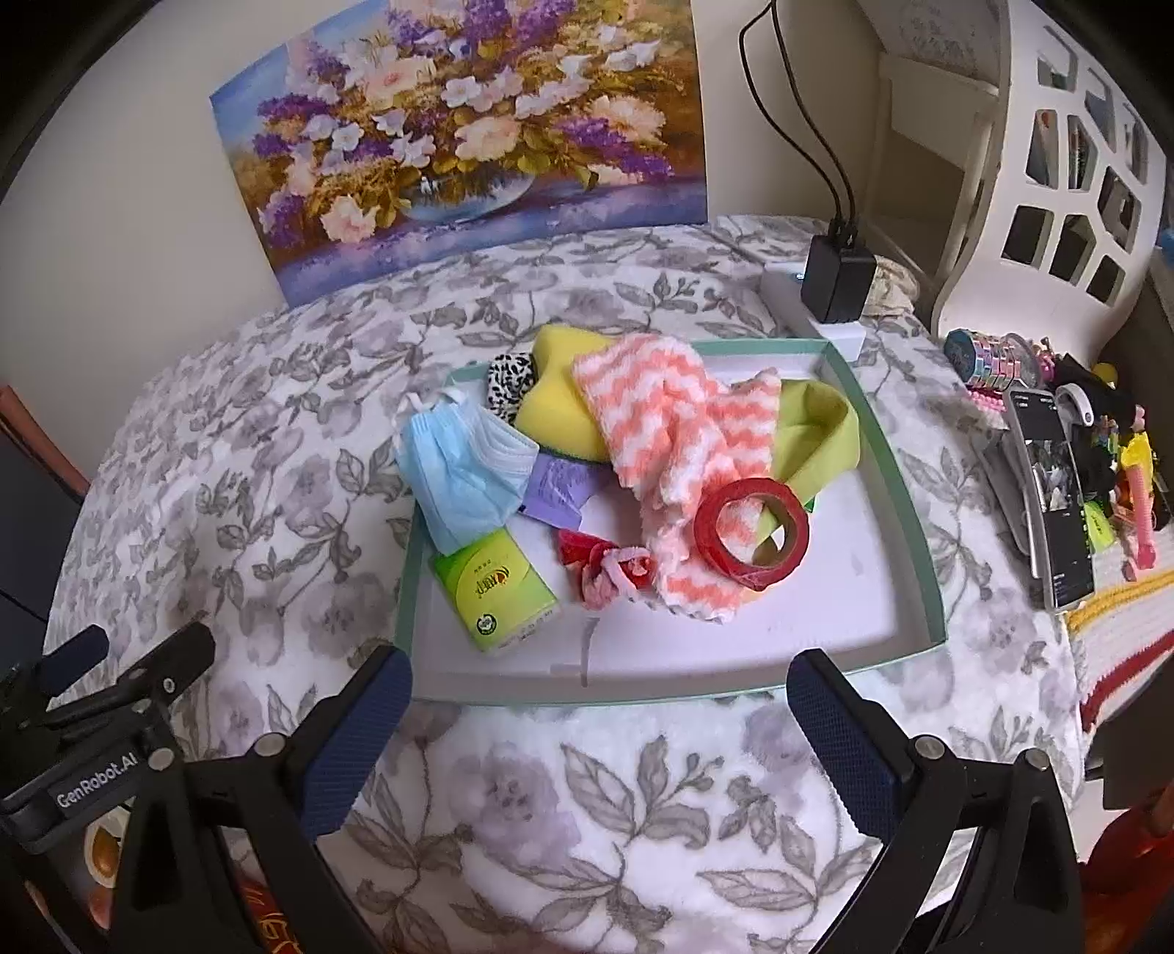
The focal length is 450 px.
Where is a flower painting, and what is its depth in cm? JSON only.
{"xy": [577, 147], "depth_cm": 38.0}
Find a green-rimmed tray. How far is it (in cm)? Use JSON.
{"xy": [862, 597], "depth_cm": 22.5}
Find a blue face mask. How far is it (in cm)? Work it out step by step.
Pixel: (467, 465)
Edges: (413, 490), (521, 433)
Apparent size = √((521 − 413)² + (490 − 433)²) = 122 px
Actual size ≈ 6.7 cm
Distance from the camera = focal length × actual size / apparent size = 450 × 6.7 / 122 = 24.7 cm
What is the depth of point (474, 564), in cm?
23.7
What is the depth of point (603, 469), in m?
0.271
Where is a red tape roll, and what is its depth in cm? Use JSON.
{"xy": [776, 494], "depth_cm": 20.8}
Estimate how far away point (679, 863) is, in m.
0.171
